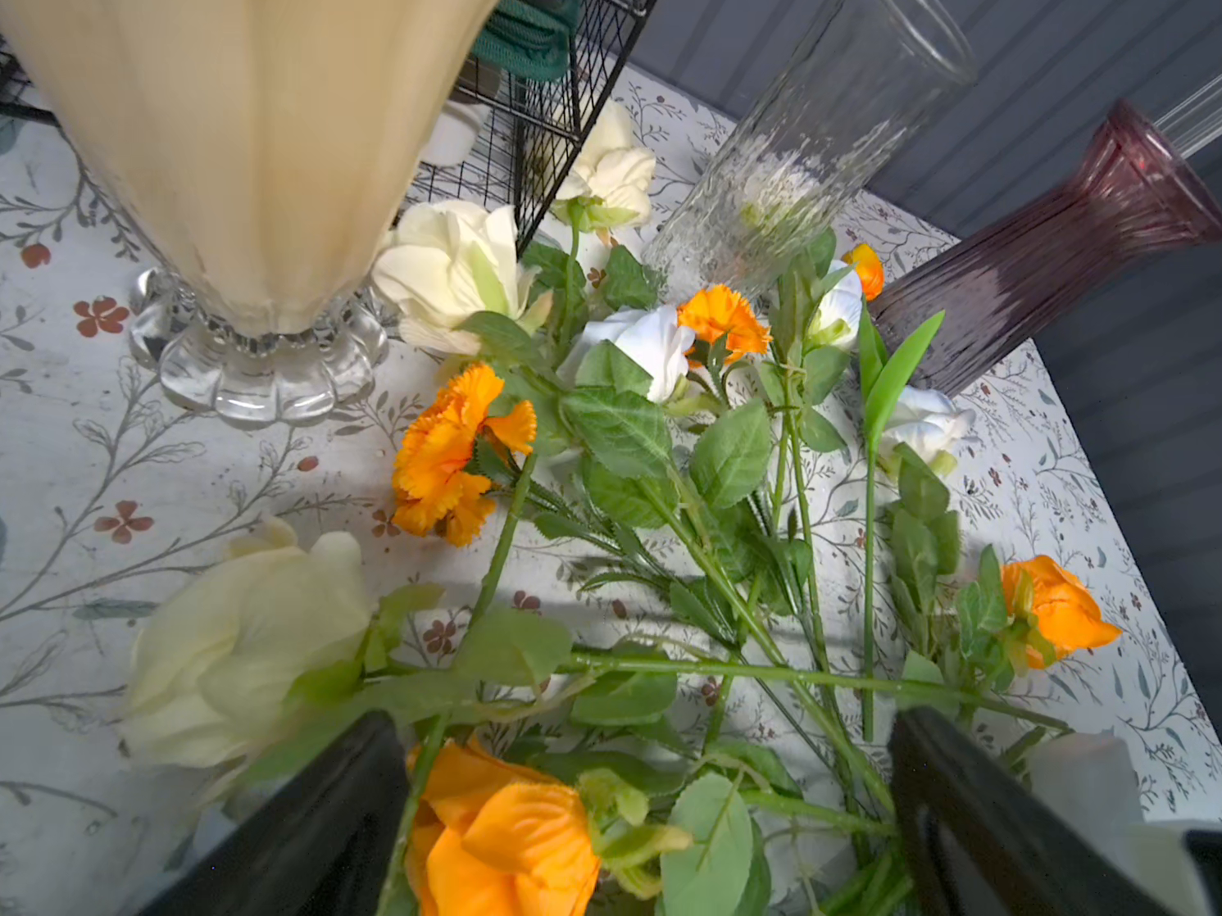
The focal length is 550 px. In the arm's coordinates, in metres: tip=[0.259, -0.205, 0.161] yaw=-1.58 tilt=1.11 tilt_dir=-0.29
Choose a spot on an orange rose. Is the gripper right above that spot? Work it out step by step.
Orange rose: at (501, 835)
Going straight down, the gripper lands at: (479, 763)
Offset right in the image ≈ 0.005 m
Offset up in the image ≈ -0.017 m
Image right, in the arm's axes = (cos(yaw), sin(yaw)) = (cos(-1.58), sin(-1.58)) = (-0.009, -1.000)
Image up, in the arm's axes = (-sin(yaw), cos(yaw)) = (1.000, -0.009)
Move = offset right × image right + offset up × image up = 0.005 × (-0.009, -1.000) + (-0.017) × (1.000, -0.009) = (-0.017, -0.005) m
Goal = tip + move = (0.259, -0.205) + (-0.017, -0.005) = (0.242, -0.210) m
Distance to move = √((-0.017)² + (-0.005)²) = 0.018 m
Lined up (within 0.02 m)? 0.018 < 0.02, so yes
